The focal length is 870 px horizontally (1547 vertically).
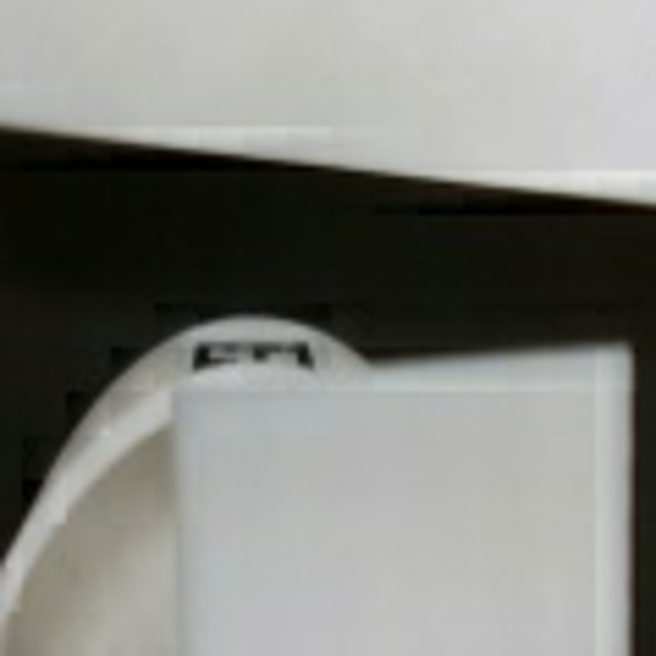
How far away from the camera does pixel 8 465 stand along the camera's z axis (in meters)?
0.161

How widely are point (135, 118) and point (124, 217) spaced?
32mm

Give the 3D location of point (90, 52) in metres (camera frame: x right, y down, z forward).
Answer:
(-0.035, -0.023, 0.128)

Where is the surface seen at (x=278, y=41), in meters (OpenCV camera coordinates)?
(-0.007, -0.024, 0.130)

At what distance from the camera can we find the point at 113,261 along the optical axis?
160 mm

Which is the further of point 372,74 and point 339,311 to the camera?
point 339,311

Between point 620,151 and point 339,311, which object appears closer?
point 620,151

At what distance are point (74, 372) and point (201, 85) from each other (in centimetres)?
4.9

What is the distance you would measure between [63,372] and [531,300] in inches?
3.48

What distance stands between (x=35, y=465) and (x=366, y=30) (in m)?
0.078

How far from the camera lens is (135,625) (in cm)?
15.5

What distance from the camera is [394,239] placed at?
6.45 inches

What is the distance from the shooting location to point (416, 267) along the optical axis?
6.48 inches

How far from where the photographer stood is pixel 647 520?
0.564 ft

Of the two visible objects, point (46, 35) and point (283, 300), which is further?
point (283, 300)

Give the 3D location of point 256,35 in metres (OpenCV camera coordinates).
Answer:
(-0.011, -0.024, 0.129)

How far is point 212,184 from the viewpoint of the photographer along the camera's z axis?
0.160 metres

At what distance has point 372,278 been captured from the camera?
16.4 centimetres

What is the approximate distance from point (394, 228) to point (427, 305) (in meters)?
0.011

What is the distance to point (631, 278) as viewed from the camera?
0.168 meters

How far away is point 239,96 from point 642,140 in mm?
63
